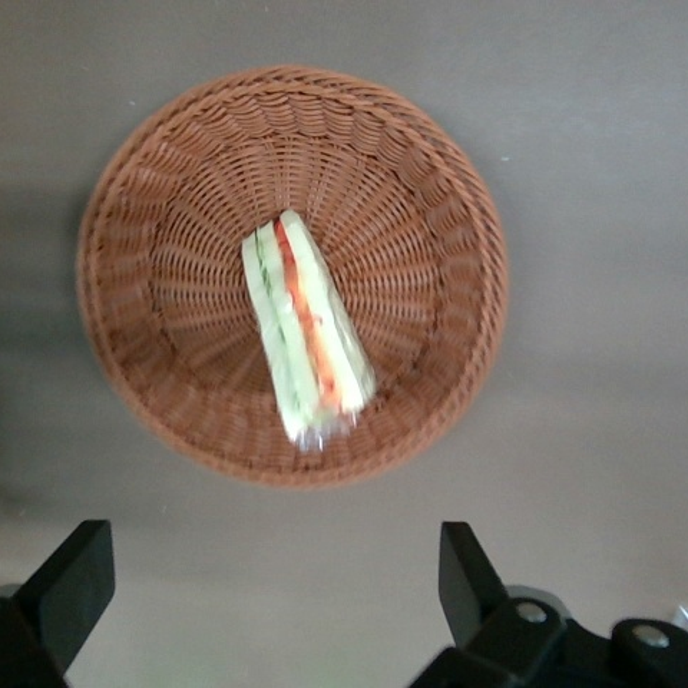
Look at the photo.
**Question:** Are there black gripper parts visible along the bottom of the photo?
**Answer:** Yes, there are.

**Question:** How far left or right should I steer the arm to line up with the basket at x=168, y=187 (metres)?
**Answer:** Left 0.095 metres

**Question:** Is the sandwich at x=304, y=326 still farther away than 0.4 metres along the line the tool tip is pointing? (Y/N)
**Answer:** N

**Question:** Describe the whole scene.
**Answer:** A round, brown woven basket sits on a plain grey surface, seen from above. Inside it is a wrapped sandwich with pale bread and a reddish-orange and green filling. Black gripper parts show at the bottom corners of the photo.

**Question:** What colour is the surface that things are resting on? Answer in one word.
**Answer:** Grey

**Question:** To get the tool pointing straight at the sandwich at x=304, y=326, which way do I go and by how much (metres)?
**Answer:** Right 0.002 metres and up 0.037 metres

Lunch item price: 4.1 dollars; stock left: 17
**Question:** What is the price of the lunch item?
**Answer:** 4.1 dollars

